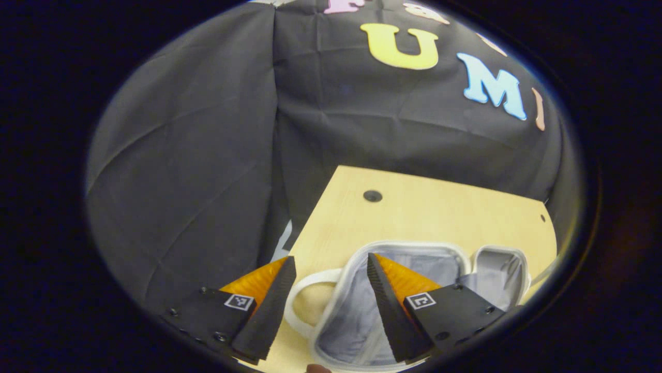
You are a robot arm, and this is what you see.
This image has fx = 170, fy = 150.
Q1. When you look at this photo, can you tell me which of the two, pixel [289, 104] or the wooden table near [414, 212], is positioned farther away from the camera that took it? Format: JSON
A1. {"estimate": "pixel [289, 104]"}

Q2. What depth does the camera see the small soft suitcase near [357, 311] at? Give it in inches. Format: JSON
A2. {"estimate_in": 7.9}

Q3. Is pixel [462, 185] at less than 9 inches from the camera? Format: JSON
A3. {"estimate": false}

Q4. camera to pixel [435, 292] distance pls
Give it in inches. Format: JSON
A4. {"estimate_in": 2.4}

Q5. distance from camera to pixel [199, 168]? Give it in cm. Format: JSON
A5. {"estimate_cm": 45.0}

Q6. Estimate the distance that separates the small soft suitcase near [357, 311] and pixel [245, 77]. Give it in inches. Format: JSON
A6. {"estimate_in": 38.1}

